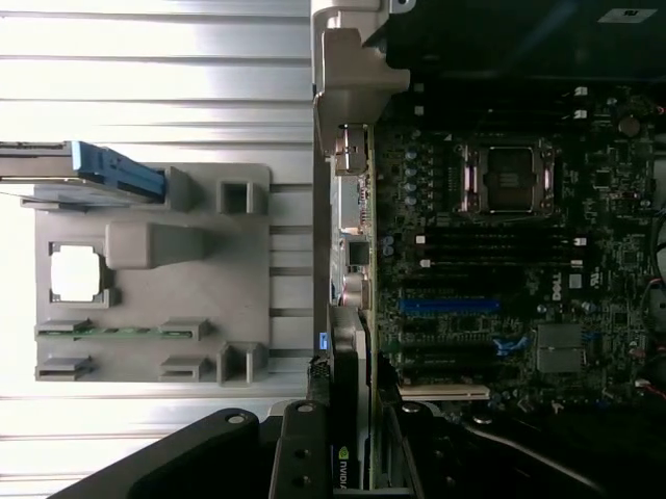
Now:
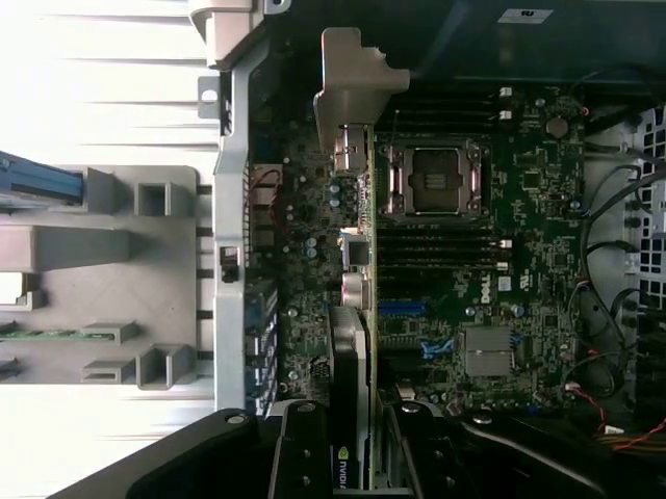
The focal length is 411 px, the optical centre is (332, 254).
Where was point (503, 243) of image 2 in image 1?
[577, 241]
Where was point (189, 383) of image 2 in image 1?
[262, 380]
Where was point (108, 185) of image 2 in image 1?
[184, 184]
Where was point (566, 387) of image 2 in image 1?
[636, 384]
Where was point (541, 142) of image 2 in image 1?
[612, 141]
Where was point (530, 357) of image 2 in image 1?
[599, 353]
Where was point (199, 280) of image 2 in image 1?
[271, 278]
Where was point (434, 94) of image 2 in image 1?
[508, 93]
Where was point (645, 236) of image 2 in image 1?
out of view
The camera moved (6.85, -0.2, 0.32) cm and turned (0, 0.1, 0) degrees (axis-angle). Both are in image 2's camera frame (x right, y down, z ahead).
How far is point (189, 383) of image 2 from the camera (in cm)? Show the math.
In image 1: (262, 380)
Lens distortion: small
With the camera's turn undone = (262, 380) rotated by (0, -0.1, 0) degrees = (261, 380)
Parallax in x = 261 − 189 = 72 px
Pixels from centre = 261 − 332 = -71 px
Depth = (focal length × move right − pixels from centre × move ahead) / parallax = (411 × 6.85 − (-71) × 0.32) / 72 = (2815.35 − (-22.72)) / 72 = 2838.07 / 72 = 39.4 cm
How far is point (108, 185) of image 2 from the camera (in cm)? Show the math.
In image 1: (184, 184)
Lens distortion: small
With the camera's turn undone = (184, 184) rotated by (0, -0.1, 0) degrees = (183, 184)
Parallax in x = 183 − 108 = 75 px
Pixels from centre = 183 − 332 = -149 px
Depth = (focal length × move right − pixels from centre × move ahead) / parallax = (411 × 6.85 − (-149) × 0.32) / 75 = (2815.35 − (-47.68)) / 75 = 2863.03 / 75 = 38.2 cm
